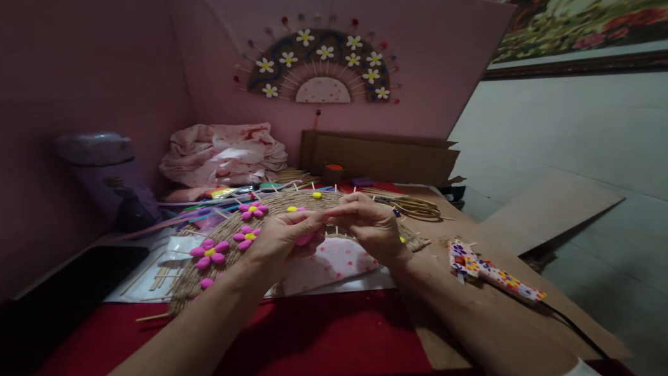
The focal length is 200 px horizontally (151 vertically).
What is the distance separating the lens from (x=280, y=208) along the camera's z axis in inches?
13.80

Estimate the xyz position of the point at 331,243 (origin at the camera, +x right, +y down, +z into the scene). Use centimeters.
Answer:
(-0.5, 11.7, 33.1)

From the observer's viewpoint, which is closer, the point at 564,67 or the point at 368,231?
the point at 368,231

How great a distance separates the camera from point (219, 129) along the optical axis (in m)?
0.46

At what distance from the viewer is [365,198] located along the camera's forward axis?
28.1 centimetres

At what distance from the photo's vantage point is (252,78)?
45.0 centimetres

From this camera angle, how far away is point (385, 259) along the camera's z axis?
25.3cm

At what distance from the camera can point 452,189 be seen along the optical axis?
5.988 ft

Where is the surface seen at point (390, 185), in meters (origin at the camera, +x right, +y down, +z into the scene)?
(0.174, -0.013, 0.633)

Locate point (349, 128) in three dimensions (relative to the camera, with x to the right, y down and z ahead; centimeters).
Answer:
(4.7, -23.8, 57.8)

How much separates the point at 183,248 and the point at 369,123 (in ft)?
1.90

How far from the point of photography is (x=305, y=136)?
582mm

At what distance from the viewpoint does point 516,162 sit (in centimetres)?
134.4

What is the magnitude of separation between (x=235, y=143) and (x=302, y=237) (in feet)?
1.23

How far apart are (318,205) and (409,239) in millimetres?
192

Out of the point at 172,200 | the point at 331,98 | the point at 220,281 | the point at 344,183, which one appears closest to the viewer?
the point at 220,281

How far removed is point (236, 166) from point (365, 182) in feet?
1.20

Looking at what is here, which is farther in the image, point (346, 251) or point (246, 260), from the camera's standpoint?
point (346, 251)

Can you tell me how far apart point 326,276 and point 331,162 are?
15.13 inches

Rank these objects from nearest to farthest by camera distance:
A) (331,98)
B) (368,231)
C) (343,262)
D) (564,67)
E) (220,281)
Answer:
(220,281)
(368,231)
(343,262)
(331,98)
(564,67)

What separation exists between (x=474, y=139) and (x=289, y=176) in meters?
1.66

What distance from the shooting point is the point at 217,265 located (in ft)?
0.89

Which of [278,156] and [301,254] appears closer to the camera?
[301,254]
